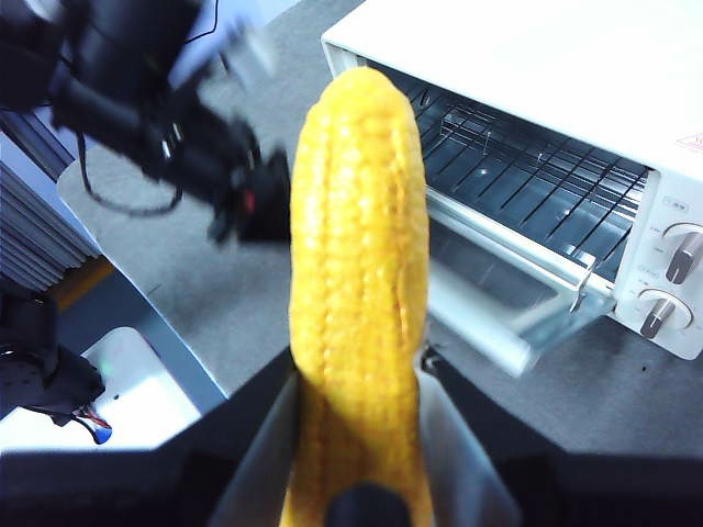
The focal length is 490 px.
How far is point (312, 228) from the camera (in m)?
0.11
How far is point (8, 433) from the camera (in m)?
0.51
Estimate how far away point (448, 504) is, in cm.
9.9
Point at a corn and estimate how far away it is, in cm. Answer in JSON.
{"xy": [357, 203], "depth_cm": 10.9}
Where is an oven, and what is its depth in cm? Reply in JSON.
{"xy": [557, 109], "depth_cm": 31.0}
